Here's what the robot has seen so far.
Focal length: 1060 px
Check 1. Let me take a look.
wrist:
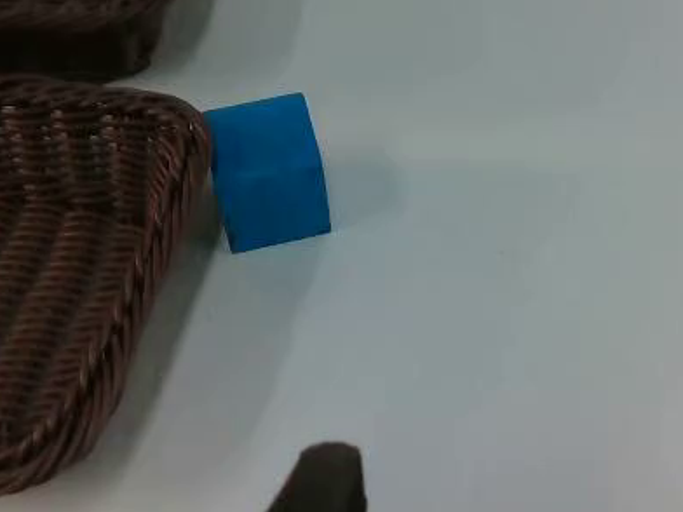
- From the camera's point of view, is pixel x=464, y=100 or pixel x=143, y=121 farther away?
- Pixel x=464, y=100.
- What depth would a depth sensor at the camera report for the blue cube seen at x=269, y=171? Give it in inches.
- 18.6 in.
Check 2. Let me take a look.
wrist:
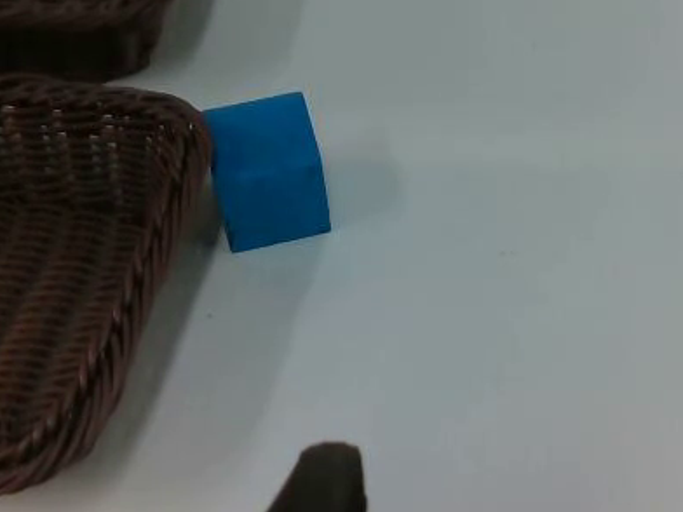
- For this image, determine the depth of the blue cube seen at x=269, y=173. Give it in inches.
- 18.6 in.
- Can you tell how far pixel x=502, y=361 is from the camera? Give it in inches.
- 17.9 in.
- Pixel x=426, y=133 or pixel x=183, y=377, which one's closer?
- Pixel x=183, y=377.
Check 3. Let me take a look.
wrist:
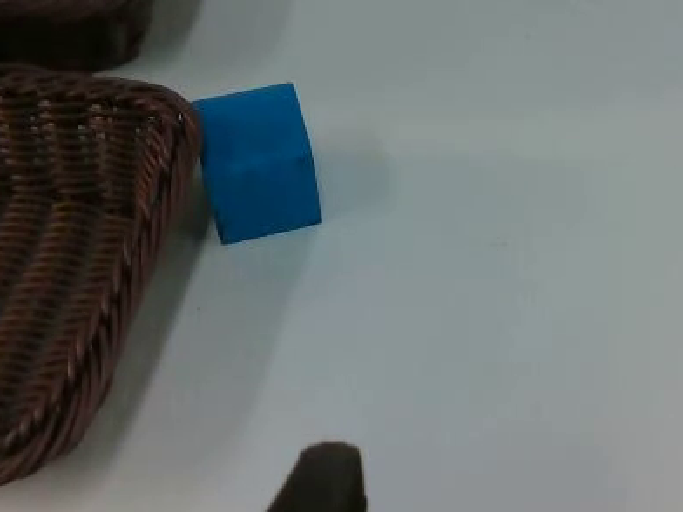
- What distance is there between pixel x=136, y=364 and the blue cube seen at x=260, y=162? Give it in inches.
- 4.0 in.
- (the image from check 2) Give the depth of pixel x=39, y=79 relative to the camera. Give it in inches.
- 19.6 in.
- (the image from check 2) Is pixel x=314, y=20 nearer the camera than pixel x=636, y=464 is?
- No.
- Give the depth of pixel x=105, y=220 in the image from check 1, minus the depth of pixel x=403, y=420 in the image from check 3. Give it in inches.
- 2.8 in.
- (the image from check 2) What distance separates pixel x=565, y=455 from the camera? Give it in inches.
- 16.7 in.
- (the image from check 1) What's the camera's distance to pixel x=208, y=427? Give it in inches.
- 17.7 in.
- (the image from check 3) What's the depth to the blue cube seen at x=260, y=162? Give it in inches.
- 18.5 in.
